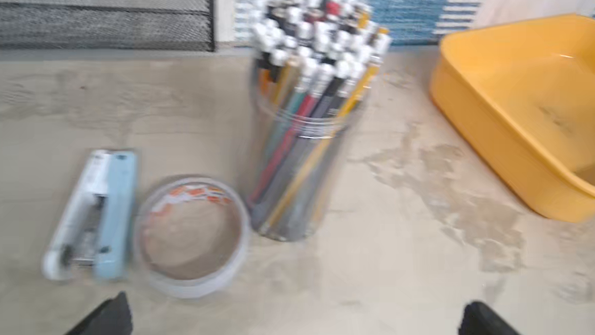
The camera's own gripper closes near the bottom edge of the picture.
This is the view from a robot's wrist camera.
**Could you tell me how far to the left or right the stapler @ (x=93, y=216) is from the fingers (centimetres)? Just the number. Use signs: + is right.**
-17

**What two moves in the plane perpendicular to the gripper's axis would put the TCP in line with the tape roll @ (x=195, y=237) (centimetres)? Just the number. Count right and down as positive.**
(-9, 13)

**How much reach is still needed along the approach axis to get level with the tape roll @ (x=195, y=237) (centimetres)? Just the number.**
16

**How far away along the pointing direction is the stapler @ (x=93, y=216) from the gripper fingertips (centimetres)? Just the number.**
15

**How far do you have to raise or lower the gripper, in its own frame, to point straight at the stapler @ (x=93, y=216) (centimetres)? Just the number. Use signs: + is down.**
10

